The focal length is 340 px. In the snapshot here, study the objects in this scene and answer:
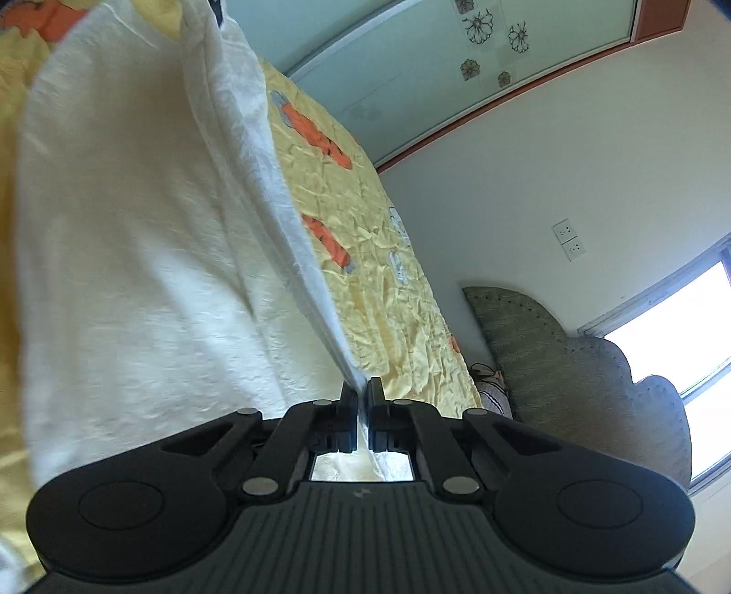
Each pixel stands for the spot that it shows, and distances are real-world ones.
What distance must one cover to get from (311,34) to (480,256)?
3.596ft

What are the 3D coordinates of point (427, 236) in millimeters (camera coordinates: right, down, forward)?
(300, -321, 1520)

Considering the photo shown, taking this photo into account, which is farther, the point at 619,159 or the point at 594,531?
the point at 619,159

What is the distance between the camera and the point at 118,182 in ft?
0.55

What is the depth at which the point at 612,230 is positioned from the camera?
1.16m

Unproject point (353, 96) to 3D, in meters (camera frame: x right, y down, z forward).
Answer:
(-0.030, -0.770, 1.088)

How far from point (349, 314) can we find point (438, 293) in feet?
3.83

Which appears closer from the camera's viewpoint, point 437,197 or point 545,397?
point 545,397

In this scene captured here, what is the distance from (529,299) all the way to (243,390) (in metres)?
1.34

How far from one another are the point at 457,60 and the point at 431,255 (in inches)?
34.05

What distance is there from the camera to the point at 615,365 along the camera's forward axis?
1104 mm

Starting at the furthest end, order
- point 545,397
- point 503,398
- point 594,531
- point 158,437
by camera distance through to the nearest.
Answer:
point 545,397 > point 503,398 > point 158,437 > point 594,531

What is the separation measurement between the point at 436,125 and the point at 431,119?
2.63 inches

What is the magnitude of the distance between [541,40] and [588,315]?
1.22 m

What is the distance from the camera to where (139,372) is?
14.0 centimetres

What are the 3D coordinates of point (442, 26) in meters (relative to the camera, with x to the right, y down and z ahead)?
(0.280, -0.964, 0.858)

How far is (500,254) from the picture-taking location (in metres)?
1.37

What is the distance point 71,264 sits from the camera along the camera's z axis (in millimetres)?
127

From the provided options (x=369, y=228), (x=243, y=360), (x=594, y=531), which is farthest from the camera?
(x=369, y=228)

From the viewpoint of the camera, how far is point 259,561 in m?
0.04

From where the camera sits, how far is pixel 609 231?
45.76 inches

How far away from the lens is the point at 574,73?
1.17 meters
